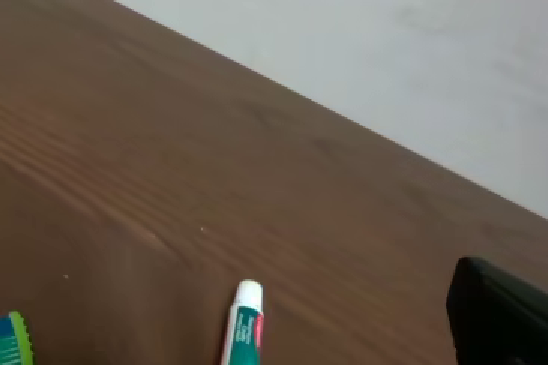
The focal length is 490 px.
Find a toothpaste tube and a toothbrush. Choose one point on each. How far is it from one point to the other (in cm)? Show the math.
Toothpaste tube: at (242, 344), depth ~ 26.7 cm
Toothbrush: at (11, 349), depth ~ 22.7 cm
Difference across the image ~ 11.2 cm
Depth difference = 26.7 - 22.7 = 4.0 cm
Straight-line distance = sqrt(difference across the image**2 + depth difference**2) = sqrt(11.2**2 + 4.0**2) = 11.9 cm
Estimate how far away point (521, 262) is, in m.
0.504
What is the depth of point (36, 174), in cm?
34.1
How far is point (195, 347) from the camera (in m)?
0.279
